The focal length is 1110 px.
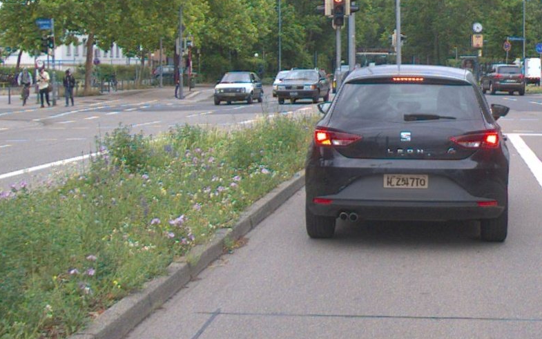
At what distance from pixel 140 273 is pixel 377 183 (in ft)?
6.52

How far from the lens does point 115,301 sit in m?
6.87

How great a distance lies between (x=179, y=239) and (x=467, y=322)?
2.42 metres

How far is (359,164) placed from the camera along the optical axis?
28.7 ft

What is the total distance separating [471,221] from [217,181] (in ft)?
11.7

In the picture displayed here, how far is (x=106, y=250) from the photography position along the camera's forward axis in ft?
23.6

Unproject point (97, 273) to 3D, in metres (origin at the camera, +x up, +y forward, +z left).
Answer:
(-0.60, 7.15, 1.05)

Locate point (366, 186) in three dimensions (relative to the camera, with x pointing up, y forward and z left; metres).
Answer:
(-0.12, 8.61, -0.73)

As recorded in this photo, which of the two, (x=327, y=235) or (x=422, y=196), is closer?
(x=422, y=196)

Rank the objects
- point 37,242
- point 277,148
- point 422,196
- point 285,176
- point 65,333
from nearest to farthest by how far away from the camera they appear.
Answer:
point 65,333 < point 37,242 < point 422,196 < point 285,176 < point 277,148

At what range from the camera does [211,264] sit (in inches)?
331

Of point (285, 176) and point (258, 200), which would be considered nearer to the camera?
point (258, 200)

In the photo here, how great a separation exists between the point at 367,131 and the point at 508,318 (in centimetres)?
241

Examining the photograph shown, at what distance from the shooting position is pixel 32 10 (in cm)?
6077

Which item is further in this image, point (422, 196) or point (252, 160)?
point (252, 160)

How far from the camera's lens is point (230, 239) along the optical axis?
29.4ft

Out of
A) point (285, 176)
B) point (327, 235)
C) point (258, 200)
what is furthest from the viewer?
point (285, 176)

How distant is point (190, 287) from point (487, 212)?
2.43 metres

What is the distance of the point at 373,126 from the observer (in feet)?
28.4

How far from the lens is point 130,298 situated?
6848mm

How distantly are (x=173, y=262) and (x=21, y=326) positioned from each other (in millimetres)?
1947

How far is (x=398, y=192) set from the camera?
855cm

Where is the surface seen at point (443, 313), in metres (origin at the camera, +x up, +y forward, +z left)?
(-0.85, 6.92, -1.07)
